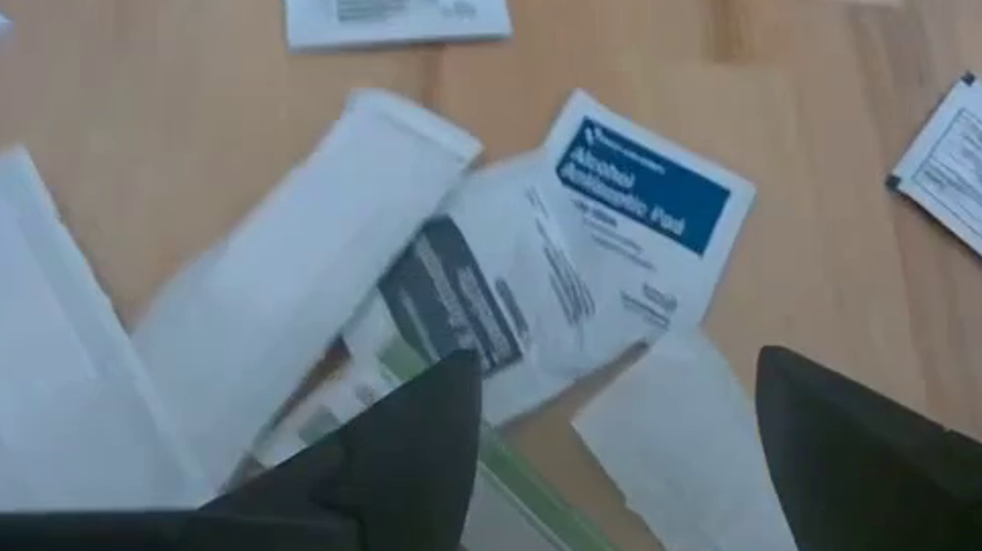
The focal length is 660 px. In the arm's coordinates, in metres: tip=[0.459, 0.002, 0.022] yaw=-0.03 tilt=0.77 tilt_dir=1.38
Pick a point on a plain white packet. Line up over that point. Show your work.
Plain white packet: pixel (680, 442)
Spot straight below the gripper: (591, 404)
Error right in the picture ≈ 0.019 m
Error up in the picture ≈ -0.006 m
Picture right, in the arm's axes = (cos(yaw), sin(yaw)) = (cos(-0.03), sin(-0.03)) = (1.000, -0.030)
Picture up, in the arm's axes = (-sin(yaw), cos(yaw)) = (0.030, 1.000)
Move = error right × picture right + error up × picture up = 0.019 × (1.000, -0.030) + (-0.006) × (0.030, 1.000) = (0.019, -0.007) m
Goal = tip + move = (0.459, 0.002) + (0.019, -0.007) = (0.478, -0.005) m
Distance to move = √(0.019² + (-0.007)²) = 0.02025 m
Lined up already (within 0.02 m)? 0.02025 ≥ 0.02, so no
